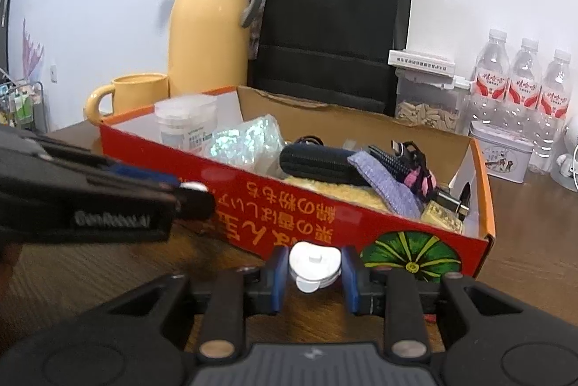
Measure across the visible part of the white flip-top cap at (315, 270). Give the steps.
Actual size ~ 2.2 cm
Edges: (315, 244), (315, 291)
Size in the image = 291 - 244 = 47 px
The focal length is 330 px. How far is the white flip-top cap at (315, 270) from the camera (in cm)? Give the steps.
Depth = focal length * actual size / size in the image = 330 * 2.2 / 47 = 15.4 cm
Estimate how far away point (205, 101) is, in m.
0.297
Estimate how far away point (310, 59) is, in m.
0.535
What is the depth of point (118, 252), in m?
0.206
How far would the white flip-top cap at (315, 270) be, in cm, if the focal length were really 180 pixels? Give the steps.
Depth = focal length * actual size / size in the image = 180 * 2.2 / 47 = 8.4 cm
